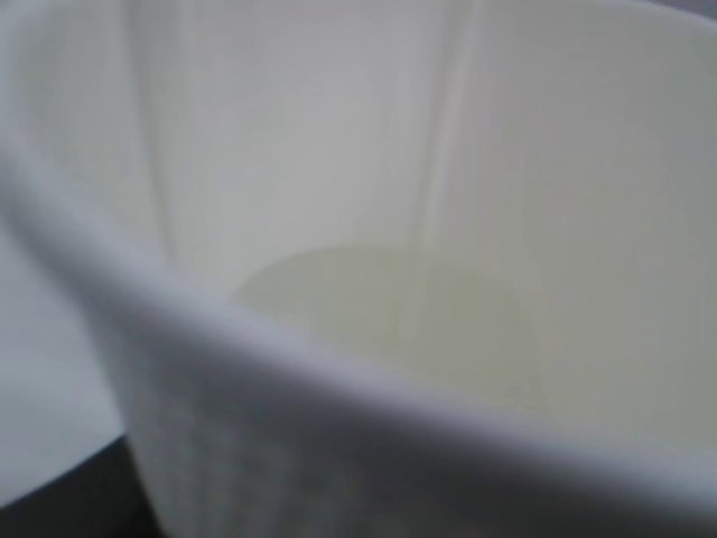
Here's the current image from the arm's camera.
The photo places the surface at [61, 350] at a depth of 247mm.
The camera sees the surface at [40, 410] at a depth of 220mm.
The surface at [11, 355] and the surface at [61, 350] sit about 19mm from each other.
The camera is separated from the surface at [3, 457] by 203mm.
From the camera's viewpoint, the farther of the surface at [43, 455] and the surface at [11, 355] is the surface at [11, 355].
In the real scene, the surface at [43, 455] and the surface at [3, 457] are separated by 13mm, point to point.
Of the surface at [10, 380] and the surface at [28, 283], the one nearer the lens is the surface at [10, 380].
